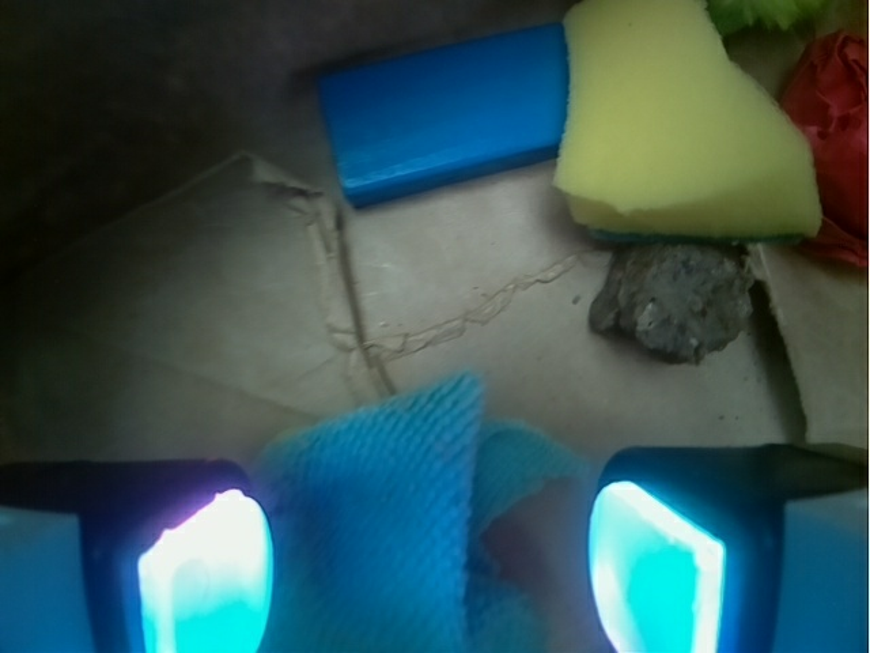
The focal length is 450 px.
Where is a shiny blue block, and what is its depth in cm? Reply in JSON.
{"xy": [443, 108], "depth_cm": 10.6}
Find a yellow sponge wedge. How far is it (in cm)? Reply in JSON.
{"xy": [679, 129], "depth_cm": 7.8}
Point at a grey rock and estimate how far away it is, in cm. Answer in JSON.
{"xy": [673, 299], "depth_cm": 9.6}
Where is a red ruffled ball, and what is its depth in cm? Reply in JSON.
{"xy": [835, 108], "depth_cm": 9.1}
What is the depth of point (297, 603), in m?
0.087
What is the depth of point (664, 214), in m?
0.085
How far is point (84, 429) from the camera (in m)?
0.122
